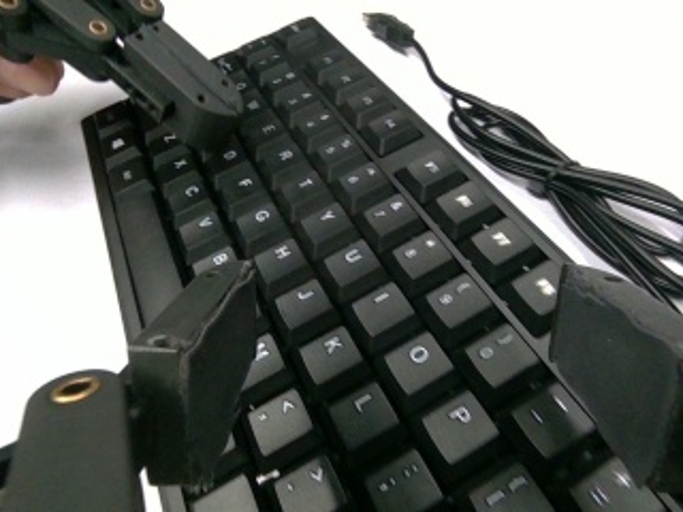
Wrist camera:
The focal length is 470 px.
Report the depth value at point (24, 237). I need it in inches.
8 inches.
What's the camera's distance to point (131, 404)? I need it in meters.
0.06 meters.
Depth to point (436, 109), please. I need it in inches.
8 inches.
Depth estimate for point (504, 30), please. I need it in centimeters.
24 centimeters.
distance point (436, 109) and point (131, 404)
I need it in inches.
7 inches.
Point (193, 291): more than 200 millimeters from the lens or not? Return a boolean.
False
